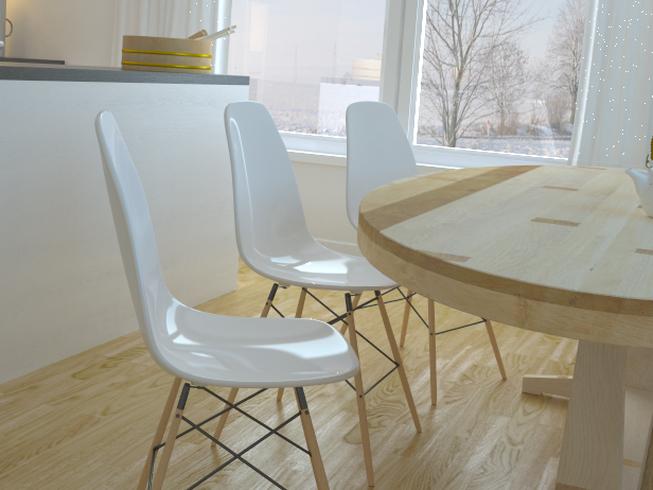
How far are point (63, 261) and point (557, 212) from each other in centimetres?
167

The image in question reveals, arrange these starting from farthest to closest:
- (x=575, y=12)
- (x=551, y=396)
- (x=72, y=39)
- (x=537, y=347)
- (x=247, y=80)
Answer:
(x=72, y=39) > (x=575, y=12) > (x=247, y=80) > (x=537, y=347) > (x=551, y=396)

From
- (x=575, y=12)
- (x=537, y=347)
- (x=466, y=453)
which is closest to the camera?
(x=466, y=453)

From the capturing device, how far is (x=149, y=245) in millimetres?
1889

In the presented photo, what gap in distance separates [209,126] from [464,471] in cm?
186

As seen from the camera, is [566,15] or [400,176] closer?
[400,176]

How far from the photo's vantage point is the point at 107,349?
127 inches

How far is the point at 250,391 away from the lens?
2.94m

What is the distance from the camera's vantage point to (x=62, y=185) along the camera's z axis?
295 centimetres

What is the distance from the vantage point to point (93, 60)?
5547mm

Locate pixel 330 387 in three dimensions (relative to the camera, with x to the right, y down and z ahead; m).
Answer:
(0.01, 0.45, 3.03)

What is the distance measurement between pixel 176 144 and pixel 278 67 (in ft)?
5.83

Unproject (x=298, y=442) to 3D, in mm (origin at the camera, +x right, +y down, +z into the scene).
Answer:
(-77, 528, 2578)

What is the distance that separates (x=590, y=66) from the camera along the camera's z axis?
4396 millimetres

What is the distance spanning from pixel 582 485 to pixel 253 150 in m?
1.25

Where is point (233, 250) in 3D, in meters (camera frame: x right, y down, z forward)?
(-0.41, 0.02, 4.13)

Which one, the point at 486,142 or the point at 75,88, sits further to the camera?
the point at 486,142

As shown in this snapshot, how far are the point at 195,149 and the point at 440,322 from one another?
1225 mm

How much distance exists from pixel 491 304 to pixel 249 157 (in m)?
1.32

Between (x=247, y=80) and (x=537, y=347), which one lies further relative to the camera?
(x=247, y=80)

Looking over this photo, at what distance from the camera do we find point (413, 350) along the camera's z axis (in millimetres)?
3496

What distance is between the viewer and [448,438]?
2.69 m

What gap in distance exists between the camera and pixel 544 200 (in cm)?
223
